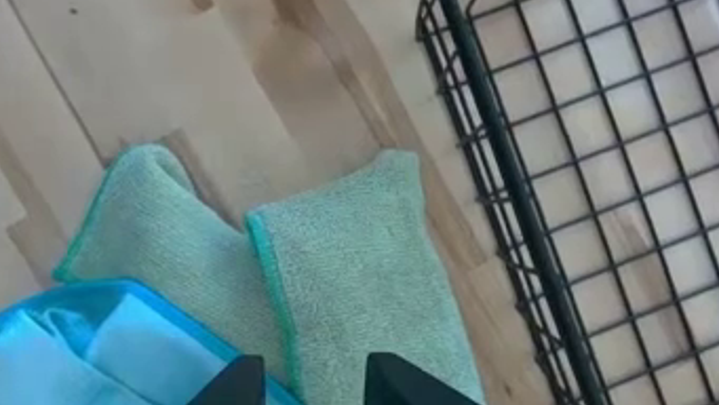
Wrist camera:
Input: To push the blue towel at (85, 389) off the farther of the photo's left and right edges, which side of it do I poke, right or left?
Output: Left.
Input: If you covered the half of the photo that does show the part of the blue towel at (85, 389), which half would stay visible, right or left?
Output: Right.
